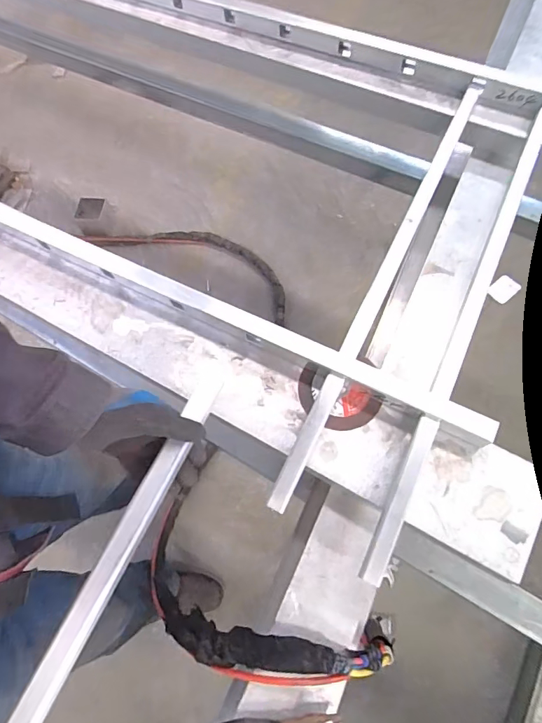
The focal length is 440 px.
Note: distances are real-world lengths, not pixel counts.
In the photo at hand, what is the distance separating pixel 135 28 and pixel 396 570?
4.972ft

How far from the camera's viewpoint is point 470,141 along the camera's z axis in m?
0.850

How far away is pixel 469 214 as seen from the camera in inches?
32.11

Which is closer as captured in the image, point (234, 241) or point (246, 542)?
point (246, 542)

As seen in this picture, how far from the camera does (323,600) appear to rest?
23.26 inches

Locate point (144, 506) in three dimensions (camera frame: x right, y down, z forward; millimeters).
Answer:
(-133, 152, 462)

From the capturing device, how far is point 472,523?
1.873 feet

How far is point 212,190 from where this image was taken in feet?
5.439

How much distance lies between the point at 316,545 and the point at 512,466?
28.6cm

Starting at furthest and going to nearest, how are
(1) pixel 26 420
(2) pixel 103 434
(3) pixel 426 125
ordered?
(3) pixel 426 125 → (2) pixel 103 434 → (1) pixel 26 420

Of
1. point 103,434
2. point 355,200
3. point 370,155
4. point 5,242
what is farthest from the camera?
point 355,200

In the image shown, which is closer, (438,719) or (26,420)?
(26,420)

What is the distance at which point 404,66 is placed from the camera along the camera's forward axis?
86.1cm

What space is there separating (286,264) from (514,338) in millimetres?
809

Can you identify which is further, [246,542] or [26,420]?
[246,542]

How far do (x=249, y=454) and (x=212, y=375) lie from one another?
0.700 ft

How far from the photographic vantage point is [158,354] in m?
0.679

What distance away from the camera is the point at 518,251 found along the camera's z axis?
150.4 cm

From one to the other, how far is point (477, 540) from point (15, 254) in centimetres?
85.1

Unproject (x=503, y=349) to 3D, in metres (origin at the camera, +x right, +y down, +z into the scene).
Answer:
(0.786, -0.041, 1.484)

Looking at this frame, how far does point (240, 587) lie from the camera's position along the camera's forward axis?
1.194 m

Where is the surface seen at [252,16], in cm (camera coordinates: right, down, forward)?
(-3.9, -71.6, 91.3)

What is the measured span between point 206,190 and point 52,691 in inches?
61.49
